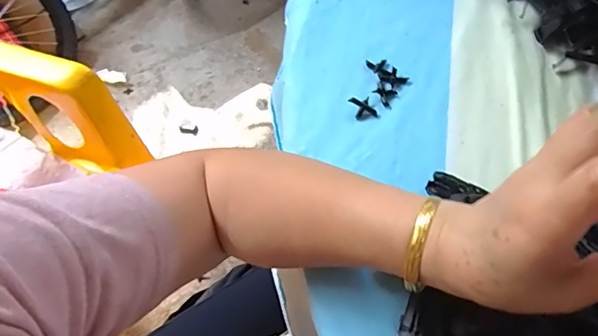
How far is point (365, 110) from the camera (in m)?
0.395
